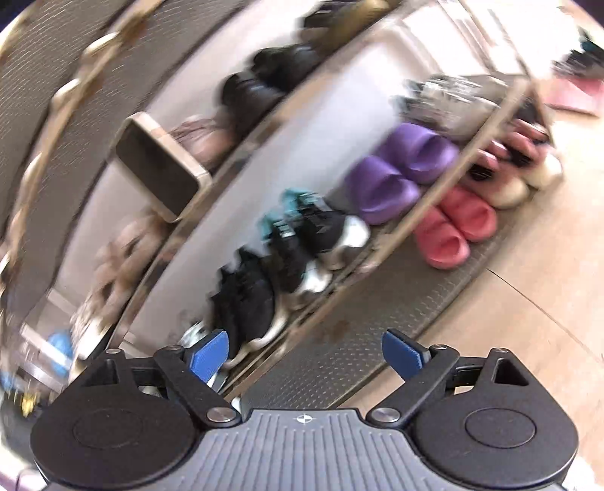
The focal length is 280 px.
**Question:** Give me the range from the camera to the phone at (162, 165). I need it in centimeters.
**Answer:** 31.2 cm, roughly.

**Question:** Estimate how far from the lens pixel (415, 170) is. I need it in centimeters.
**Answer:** It's roughly 41.5 cm from the lens.

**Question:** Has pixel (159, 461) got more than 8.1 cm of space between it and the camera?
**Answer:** no

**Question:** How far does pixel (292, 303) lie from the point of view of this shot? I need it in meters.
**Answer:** Roughly 0.471 m.

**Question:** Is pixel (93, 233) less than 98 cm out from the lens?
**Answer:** yes

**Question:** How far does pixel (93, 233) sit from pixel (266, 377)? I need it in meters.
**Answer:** Close to 0.697 m.

